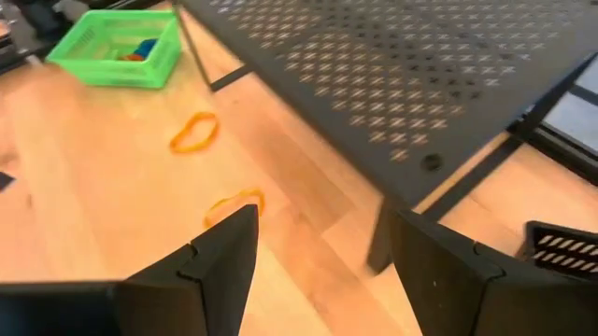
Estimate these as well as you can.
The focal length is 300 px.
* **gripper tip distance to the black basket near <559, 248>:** 10 in
